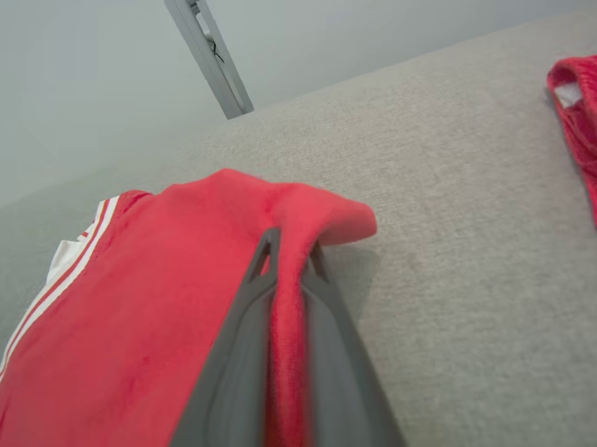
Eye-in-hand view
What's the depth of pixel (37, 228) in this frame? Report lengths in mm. 335
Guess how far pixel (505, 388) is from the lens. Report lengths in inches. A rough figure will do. 4
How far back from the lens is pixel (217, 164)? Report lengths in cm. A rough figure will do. 28
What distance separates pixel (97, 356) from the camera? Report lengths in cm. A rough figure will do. 14
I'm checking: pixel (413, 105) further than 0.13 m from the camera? yes
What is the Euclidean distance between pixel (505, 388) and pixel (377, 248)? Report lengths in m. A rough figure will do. 0.08
